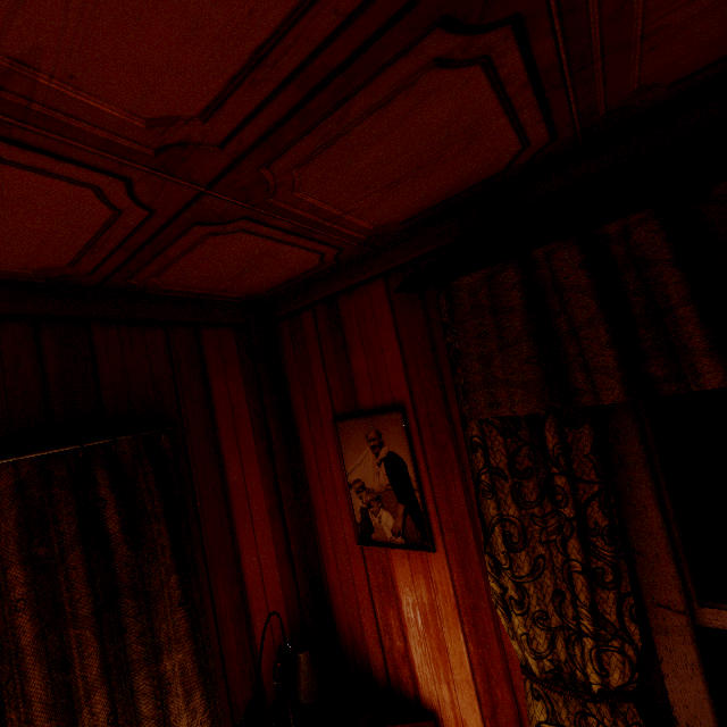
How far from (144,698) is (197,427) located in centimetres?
96

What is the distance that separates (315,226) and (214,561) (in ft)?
4.92

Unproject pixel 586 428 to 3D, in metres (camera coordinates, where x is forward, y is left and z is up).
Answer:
(1.10, -0.67, -0.20)

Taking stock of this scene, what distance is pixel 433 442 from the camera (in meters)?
1.55

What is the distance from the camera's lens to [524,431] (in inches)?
47.4

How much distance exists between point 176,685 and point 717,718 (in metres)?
1.70

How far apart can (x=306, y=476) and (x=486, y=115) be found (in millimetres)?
1771

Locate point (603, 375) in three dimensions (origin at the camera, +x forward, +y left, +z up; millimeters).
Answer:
(992, -655, -33)

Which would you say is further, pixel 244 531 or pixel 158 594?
pixel 244 531

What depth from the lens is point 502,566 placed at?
4.09 ft

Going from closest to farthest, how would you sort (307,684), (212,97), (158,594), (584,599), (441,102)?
(212,97) → (441,102) → (584,599) → (158,594) → (307,684)

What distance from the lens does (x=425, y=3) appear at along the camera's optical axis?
24.3 inches

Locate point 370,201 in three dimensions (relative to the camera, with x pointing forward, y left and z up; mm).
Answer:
(1224, -25, 545)

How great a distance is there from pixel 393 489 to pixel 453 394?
1.76 feet

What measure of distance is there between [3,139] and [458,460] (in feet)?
5.18

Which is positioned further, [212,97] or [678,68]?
[678,68]

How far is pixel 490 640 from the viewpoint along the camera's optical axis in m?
1.46

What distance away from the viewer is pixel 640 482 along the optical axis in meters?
1.13

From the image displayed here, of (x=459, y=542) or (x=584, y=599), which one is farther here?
(x=459, y=542)

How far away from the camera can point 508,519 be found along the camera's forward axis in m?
1.22

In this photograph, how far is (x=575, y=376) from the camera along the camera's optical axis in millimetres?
1047

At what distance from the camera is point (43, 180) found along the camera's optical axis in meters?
0.83

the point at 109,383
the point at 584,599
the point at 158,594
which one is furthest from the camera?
the point at 109,383
